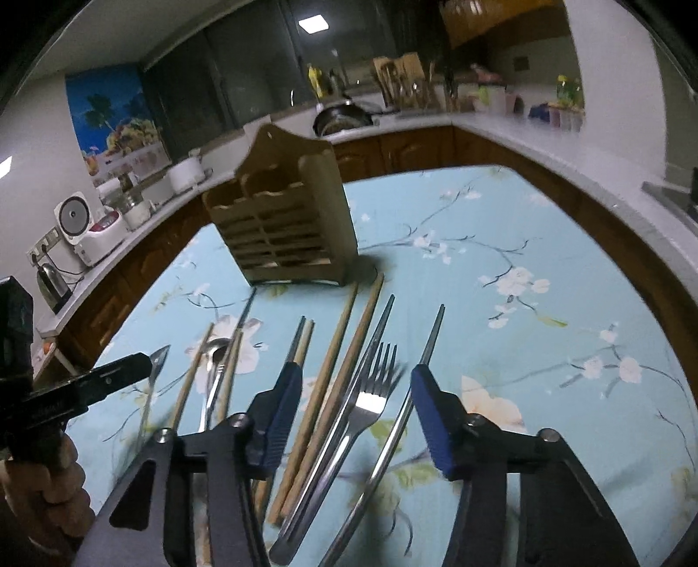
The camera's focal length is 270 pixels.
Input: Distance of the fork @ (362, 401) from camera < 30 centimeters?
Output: Yes.
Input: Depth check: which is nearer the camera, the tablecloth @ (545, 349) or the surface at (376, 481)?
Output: surface at (376, 481)
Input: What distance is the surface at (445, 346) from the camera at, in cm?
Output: 18.7
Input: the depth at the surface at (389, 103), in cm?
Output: 125.5
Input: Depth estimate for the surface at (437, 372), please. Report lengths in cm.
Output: 17.3
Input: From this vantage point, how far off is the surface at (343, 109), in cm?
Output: 111.2
